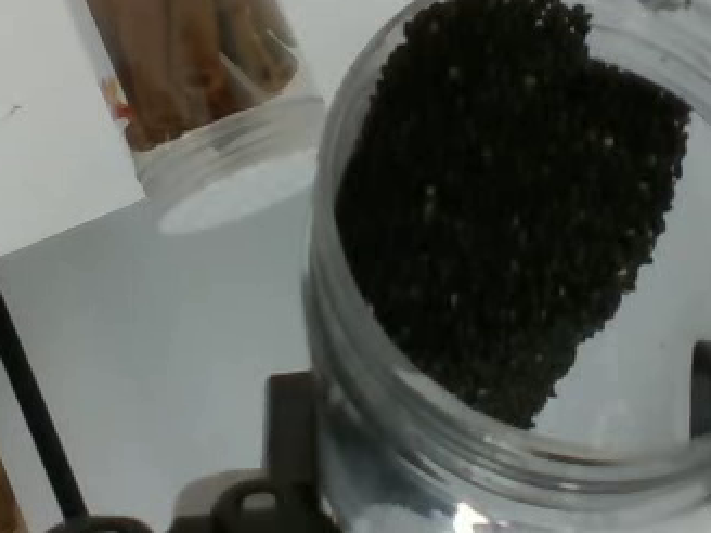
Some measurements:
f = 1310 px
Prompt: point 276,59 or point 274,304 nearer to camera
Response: Point 276,59.

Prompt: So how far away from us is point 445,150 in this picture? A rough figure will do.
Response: 18cm.

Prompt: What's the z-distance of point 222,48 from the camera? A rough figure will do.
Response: 39cm.

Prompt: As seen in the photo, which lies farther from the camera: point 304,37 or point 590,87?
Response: Point 304,37.

